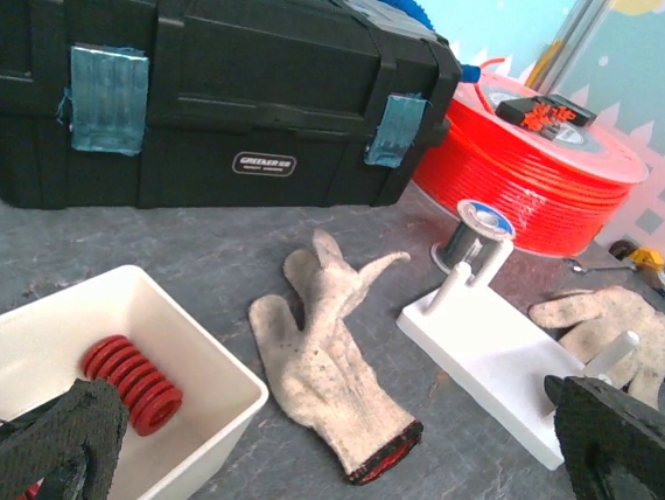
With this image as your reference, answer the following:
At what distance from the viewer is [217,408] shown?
239 mm

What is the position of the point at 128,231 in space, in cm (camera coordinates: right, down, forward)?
(-16.8, -1.5, 37.9)

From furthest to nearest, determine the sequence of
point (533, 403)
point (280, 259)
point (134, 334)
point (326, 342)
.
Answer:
point (280, 259)
point (533, 403)
point (326, 342)
point (134, 334)

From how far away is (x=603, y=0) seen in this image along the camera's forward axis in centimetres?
70.6

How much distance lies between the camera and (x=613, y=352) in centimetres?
36.4

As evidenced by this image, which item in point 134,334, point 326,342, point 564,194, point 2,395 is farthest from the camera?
point 564,194

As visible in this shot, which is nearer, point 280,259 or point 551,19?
point 280,259

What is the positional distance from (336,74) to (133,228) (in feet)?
0.703

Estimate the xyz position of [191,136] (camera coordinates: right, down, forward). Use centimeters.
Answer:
(-11.2, -9.0, 36.7)

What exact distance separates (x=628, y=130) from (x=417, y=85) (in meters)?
0.477

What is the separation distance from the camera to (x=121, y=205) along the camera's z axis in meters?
0.394

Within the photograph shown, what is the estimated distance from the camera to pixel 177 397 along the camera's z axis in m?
0.249

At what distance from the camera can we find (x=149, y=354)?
0.262m

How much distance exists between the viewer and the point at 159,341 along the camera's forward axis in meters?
0.255

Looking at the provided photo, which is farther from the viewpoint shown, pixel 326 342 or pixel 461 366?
pixel 461 366

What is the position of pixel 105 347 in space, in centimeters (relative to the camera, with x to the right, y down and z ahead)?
(-12.6, 5.4, 25.1)

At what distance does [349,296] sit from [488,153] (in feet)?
0.985

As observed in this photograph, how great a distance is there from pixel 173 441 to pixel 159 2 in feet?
0.900

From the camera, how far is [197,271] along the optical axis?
0.368m

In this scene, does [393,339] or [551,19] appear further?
[551,19]

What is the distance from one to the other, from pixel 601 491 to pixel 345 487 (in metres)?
0.211

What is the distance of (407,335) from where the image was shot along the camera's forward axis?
38.4 centimetres

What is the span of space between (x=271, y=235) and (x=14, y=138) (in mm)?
210
